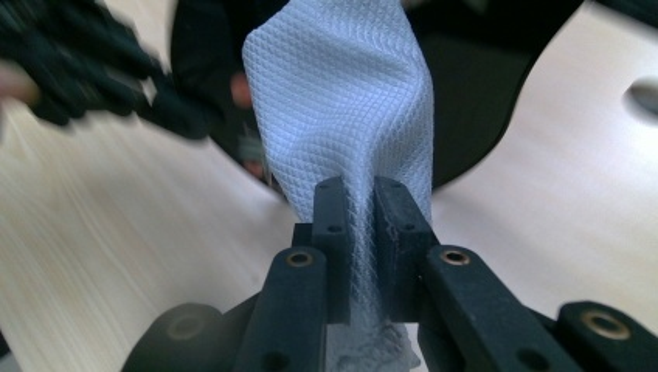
Q1. What's the distance from my viewpoint to the cloth at pixel x=346, y=99, in cm? Number only.
A1. 11

Q2. depth from camera for the surface at x=393, y=310
Use cm. Number only.
A2. 8

Q3. Which of the surface at x=134, y=264 and the surface at x=463, y=282 is at the greater distance from the camera?
A3. surface at x=134, y=264

Q4. how far away is the cloth at pixel x=346, y=99 from the surface at x=430, y=285
Use cm. Number only.
A4. 7

Q5. Tell me which of the surface at x=354, y=206 and the surface at x=561, y=206 sits nearer to the lens.
A5. surface at x=354, y=206

Q6. What's the range from the camera to the surface at x=430, y=285, in cm? Number only.
A6. 7

Q7. How far apart are the surface at x=463, y=282 and the surface at x=561, y=206 in real space, point to point, in cm? Number only.
A7. 26

Q8. From the camera's point of view, is the surface at x=394, y=258 more than 11 centimetres away?
A8. No.

